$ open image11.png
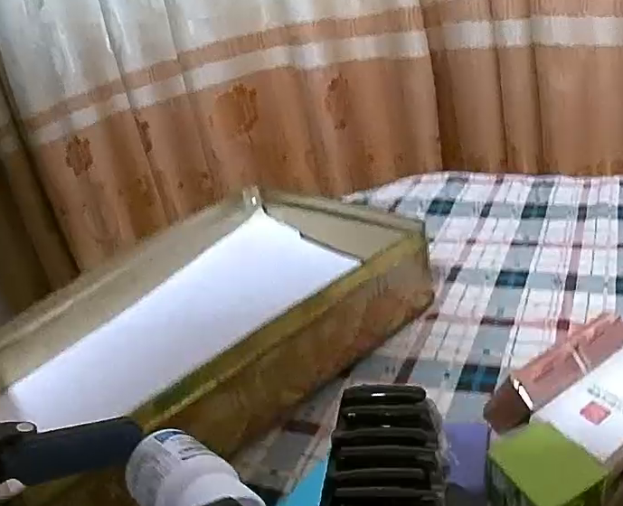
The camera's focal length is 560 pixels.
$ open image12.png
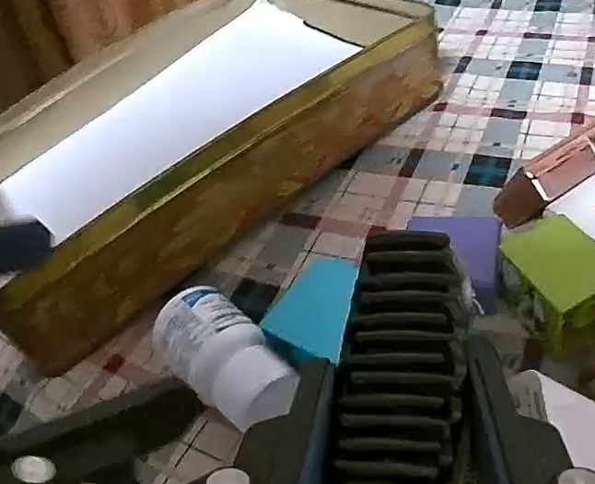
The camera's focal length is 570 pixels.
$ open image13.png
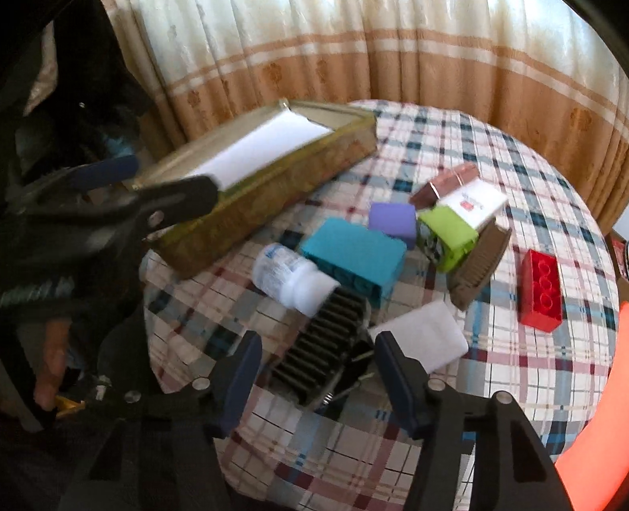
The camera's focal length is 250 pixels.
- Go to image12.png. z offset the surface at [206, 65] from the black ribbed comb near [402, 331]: 29 centimeters.
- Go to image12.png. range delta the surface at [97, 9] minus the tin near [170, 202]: 76 centimeters.
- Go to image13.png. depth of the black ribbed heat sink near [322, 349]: 10 centimeters.
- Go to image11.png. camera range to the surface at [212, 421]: 25 centimeters.
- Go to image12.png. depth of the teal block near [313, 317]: 20 centimeters.
